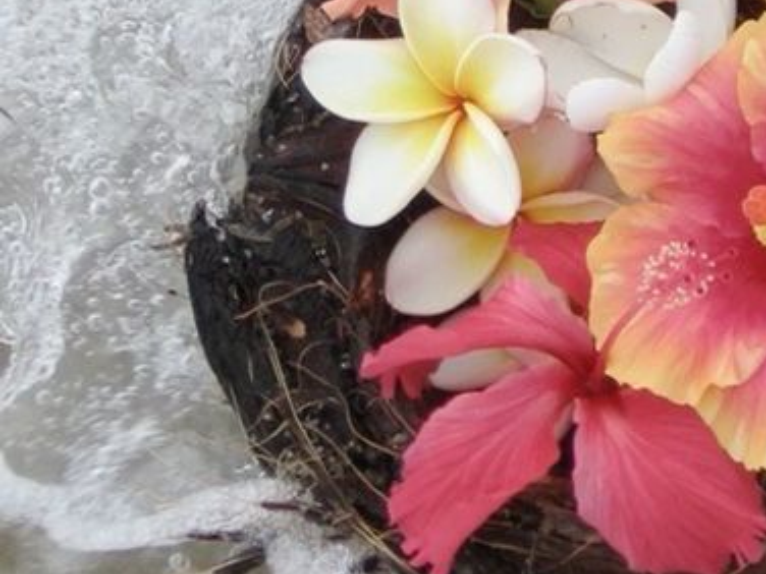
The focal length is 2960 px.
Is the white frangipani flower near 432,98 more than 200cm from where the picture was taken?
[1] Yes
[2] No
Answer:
2
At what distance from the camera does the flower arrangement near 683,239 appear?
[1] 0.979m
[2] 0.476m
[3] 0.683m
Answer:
3
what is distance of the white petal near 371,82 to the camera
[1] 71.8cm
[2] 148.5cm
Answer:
1
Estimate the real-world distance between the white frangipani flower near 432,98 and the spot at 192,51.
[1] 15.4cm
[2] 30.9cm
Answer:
2
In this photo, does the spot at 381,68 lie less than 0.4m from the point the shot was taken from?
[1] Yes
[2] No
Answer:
2
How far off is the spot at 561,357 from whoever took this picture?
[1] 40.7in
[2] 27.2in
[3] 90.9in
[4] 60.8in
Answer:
2
